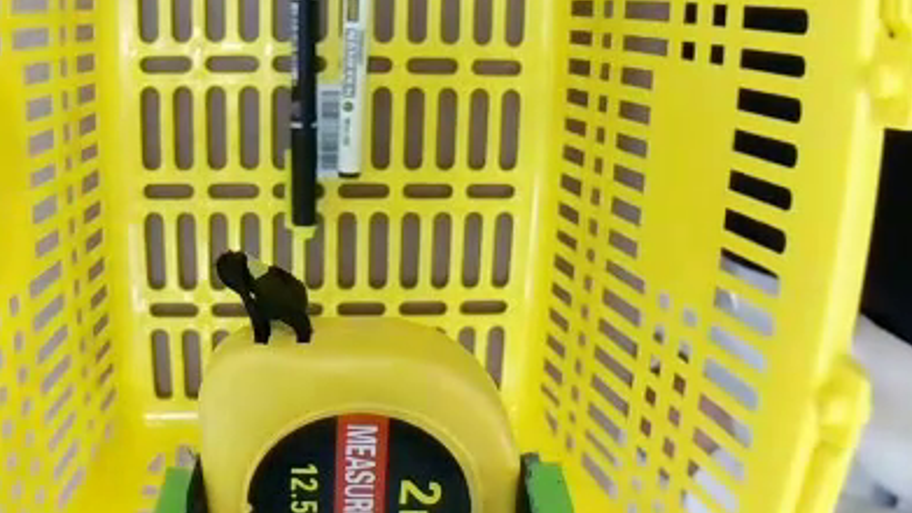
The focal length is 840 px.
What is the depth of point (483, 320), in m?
0.377
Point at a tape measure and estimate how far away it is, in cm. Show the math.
Position in the image: (360, 455)
Edges: (201, 445), (514, 445)
Size in the image = 514 - 201 = 313 px
Physical size ≈ 4.9 cm
Depth = focal length * physical size / size in the image = 840 * 4.9 / 313 = 13.2 cm
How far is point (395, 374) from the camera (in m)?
0.123
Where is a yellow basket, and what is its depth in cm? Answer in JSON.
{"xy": [649, 36], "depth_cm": 27.1}
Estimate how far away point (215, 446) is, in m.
0.129
